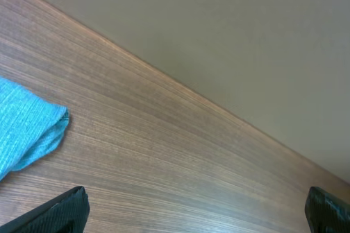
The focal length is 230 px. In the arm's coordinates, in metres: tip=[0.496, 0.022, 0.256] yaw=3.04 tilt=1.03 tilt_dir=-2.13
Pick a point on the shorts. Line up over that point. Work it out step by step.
Shorts: at (11, 143)
Going straight down, the gripper lands at: (73, 209)
Error right in the picture: about -0.083 m
Error up in the picture: about 0.063 m
Picture right, in the arm's axes = (cos(yaw), sin(yaw)) = (cos(3.04), sin(3.04)) = (-0.995, 0.101)
Picture up, in the arm's axes = (-sin(yaw), cos(yaw)) = (-0.101, -0.995)
Move = error right * picture right + error up * picture up = -0.083 * (-0.995, 0.101) + 0.063 * (-0.101, -0.995) = (0.076, -0.071) m
Target = tip + move = (0.496, 0.022) + (0.076, -0.071) = (0.572, -0.049) m
Length of the move = sqrt(0.076^2 + (-0.071)^2) = 0.104 m
Lined up before the move (within 0.02 m)? 0.104 >= 0.02, so no
